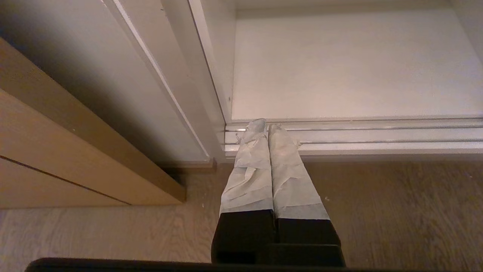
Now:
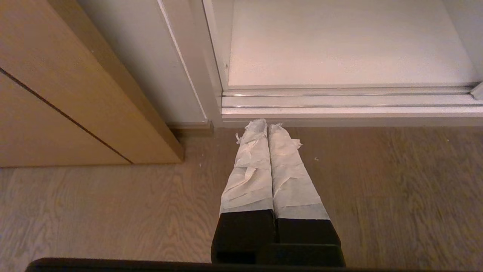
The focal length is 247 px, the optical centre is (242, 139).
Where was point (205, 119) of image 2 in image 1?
[207, 158]
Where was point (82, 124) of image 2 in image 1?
[73, 181]
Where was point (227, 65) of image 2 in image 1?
[229, 98]
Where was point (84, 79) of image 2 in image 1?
[69, 150]
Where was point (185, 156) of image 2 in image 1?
[187, 196]
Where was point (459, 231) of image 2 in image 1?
out of view
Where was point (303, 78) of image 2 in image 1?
[311, 110]
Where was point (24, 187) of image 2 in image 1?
[17, 230]
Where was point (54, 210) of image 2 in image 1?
[48, 256]
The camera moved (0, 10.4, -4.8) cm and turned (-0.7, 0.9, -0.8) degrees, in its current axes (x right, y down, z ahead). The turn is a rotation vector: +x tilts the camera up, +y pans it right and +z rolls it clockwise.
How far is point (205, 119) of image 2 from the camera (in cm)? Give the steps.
Same point in image 1: (207, 158)
Lens distortion: small
Corrected for the turn = (207, 158) rotated by (0.7, -0.9, 0.8) degrees = (203, 154)
Shift in y = 154 - 119 = 35 px
Pixels from centre = 154 - 139 = 15 px
Depth = (focal length * move down - pixels from centre * move ahead) / shift = (247 * 10.4 - 15 * (-4.8)) / 35 = (2568.8 - (-72)) / 35 = 2640.8 / 35 = 75.5 cm
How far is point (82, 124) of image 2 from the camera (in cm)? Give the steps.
Same point in image 1: (73, 181)
Lens distortion: small
Corrected for the turn = (73, 181) rotated by (0.7, -0.9, 0.8) degrees = (67, 176)
Shift in y = 176 - 124 = 52 px
Pixels from centre = 176 - 139 = 37 px
Depth = (focal length * move down - pixels from centre * move ahead) / shift = (247 * 10.4 - 37 * (-4.8)) / 52 = (2568.8 - (-177.6)) / 52 = 2746.4 / 52 = 52.8 cm
